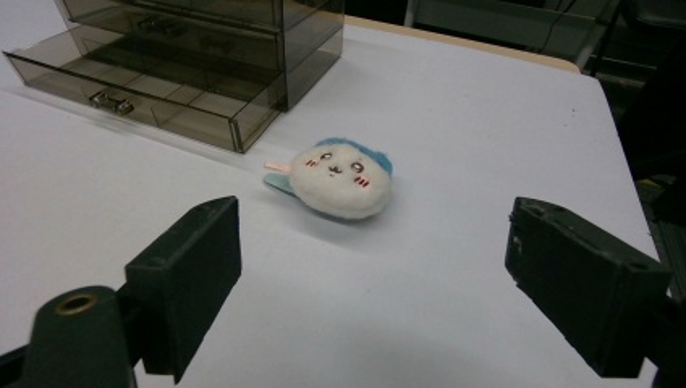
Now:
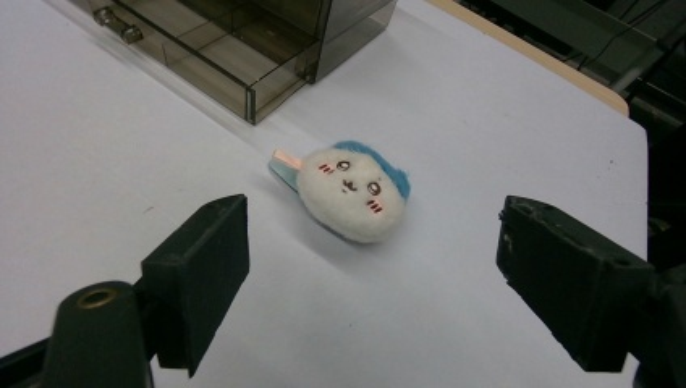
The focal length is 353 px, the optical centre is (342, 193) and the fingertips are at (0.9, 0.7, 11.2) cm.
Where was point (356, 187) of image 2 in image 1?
[341, 170]
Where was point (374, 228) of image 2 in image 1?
[367, 200]
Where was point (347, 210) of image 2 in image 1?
[338, 190]
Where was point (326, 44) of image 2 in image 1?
[289, 74]
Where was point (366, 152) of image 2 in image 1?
[344, 142]
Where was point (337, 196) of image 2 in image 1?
[326, 180]
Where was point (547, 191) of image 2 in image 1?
[523, 147]
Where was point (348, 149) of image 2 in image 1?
[327, 144]
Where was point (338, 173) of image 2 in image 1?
[323, 163]
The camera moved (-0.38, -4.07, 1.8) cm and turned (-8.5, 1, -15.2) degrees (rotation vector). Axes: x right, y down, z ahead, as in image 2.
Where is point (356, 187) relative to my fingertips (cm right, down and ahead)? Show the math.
Same point in image 1: (341, 170)
Lens distortion: small
Corrected for the turn = (341, 170) rotated by (8.5, -1, 15.2) degrees = (348, 117)
Shift in y = 117 − 187 = -70 px
Pixels from centre = 117 − 193 = -76 px
Depth = (focal length × move down − pixels from centre × move ahead) ÷ shift = (353 × (-4.07) − (-76) × 1.8) ÷ (-70) = (-1436.71 − (-136.8)) ÷ (-70) = -1299.91 ÷ (-70) = 18.6 cm
Right of the camera = (x − centre x) × depth ÷ focal length = (356 − 342) × 18.6 ÷ 353 = 0.7 cm
Down from the camera = (y − centre y) × depth ÷ focal length = (187 − 193) × 18.6 ÷ 353 = -0.3 cm
Offset = (right, down, depth) − fingertips = (0.7, -0.3, 18.6) − (0.9, 0.7, 11.2) = (-0.2, -1.0, 7.4) cm
Would the fingertips close on that exact spot? no
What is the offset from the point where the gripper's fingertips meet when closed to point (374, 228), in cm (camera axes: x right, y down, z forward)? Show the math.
Same point in image 1: (367, 200)
Lens distortion: small
Corrected for the turn = (367, 200) rotated by (8.5, -1, 15.2) degrees = (365, 154)
Shift in y = 154 − 228 = -74 px
Pixels from centre = 154 − 193 = -39 px
Depth = (focal length × move down − pixels from centre × move ahead) ÷ shift = (353 × (-4.07) − (-39) × 1.8) ÷ (-74) = (-1436.71 − (-70.2)) ÷ (-74) = -1366.51 ÷ (-74) = 18.5 cm
Right of the camera = (x − centre x) × depth ÷ focal length = (374 − 342) × 18.5 ÷ 353 = 1.7 cm
Down from the camera = (y − centre y) × depth ÷ focal length = (228 − 193) × 18.5 ÷ 353 = 1.8 cm
Offset = (right, down, depth) − fingertips = (1.7, 1.8, 18.5) − (0.9, 0.7, 11.2) = (0.8, 1.1, 7.3) cm
Would the fingertips close on that exact spot? no
